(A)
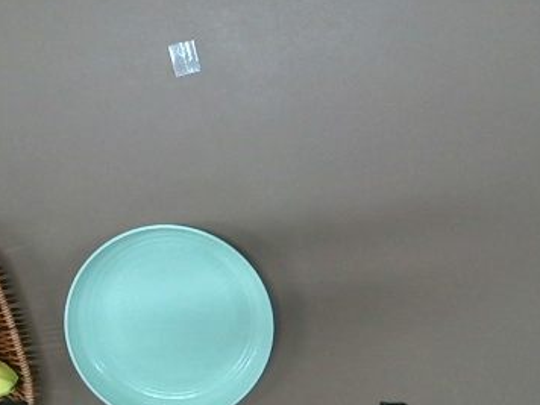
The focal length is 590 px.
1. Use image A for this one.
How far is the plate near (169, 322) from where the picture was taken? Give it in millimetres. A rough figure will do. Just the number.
575
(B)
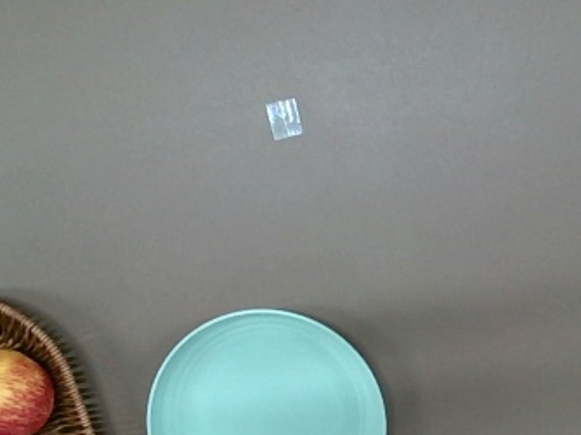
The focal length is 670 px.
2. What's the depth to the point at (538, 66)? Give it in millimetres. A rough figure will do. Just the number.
532
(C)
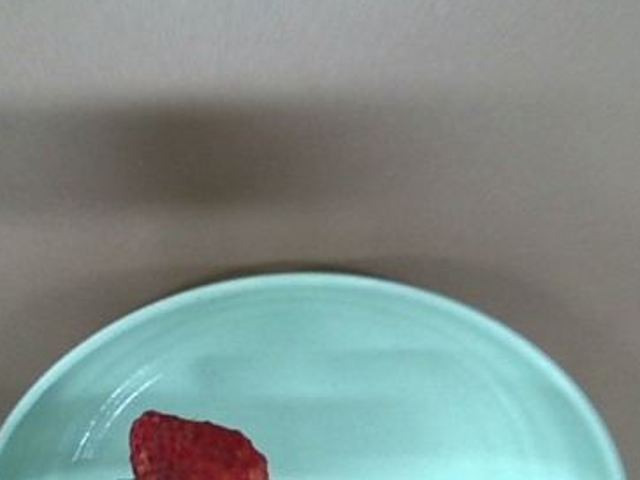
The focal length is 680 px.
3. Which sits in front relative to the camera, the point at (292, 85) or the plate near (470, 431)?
point at (292, 85)
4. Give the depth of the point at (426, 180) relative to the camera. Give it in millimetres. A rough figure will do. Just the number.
198
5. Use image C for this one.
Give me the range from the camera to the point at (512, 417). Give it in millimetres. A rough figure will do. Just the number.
213
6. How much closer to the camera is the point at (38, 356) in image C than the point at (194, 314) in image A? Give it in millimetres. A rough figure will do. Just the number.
374
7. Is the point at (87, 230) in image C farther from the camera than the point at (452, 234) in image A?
no
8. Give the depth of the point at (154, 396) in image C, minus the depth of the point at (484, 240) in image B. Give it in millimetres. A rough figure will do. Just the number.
-341
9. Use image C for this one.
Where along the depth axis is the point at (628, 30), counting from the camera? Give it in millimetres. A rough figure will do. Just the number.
192
